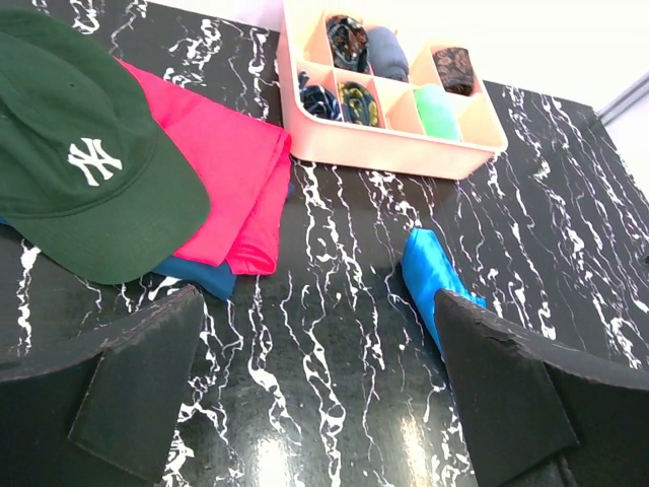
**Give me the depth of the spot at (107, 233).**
13.6 inches.

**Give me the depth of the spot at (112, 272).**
13.9 inches.

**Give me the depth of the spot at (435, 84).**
21.9 inches.

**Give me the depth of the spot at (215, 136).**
17.3 inches.

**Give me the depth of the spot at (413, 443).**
15.5 inches.

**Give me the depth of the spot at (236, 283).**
16.1 inches.

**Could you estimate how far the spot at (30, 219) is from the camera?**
13.3 inches.

